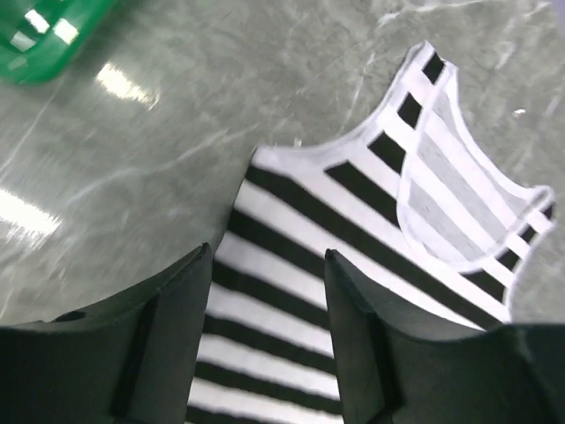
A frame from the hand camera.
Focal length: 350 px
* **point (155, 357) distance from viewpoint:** 3.4 inches.
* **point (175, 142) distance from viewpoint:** 8.7 inches.
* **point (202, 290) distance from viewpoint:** 5.3 inches.
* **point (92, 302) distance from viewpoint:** 8.9 inches.
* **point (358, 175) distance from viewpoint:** 11.3 inches.
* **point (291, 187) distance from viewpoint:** 10.4 inches.
